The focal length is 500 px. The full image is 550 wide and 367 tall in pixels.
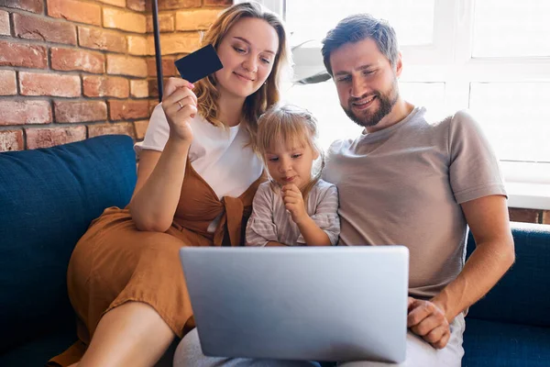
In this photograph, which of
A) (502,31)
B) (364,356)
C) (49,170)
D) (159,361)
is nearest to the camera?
(364,356)

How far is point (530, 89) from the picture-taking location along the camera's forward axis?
1.95 m

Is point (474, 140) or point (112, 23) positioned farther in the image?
point (112, 23)

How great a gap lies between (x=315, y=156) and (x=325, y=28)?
919 millimetres

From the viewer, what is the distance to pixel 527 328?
4.68 ft

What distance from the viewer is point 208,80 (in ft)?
5.25

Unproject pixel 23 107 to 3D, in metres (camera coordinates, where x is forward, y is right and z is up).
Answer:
(1.68, -0.85, 0.25)

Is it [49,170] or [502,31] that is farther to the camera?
[502,31]

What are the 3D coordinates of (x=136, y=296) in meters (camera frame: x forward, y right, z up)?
(1.10, -0.31, -0.25)

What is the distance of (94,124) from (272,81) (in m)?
0.78

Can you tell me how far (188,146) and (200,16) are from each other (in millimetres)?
1099

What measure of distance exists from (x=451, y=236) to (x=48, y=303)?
3.47 ft

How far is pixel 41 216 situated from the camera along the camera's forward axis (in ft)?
4.30

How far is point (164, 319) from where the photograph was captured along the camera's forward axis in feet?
3.62

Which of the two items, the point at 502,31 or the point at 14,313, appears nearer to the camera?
the point at 14,313

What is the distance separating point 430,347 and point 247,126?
910 millimetres

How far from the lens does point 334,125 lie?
2207 millimetres

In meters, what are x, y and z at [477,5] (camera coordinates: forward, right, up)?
(1.93, 0.78, 0.69)

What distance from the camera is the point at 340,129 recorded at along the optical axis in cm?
219

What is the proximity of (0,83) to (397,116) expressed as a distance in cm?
123

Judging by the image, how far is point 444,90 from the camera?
201 cm

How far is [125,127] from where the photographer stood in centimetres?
219

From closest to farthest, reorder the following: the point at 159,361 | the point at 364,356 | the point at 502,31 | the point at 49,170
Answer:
the point at 364,356 < the point at 159,361 < the point at 49,170 < the point at 502,31
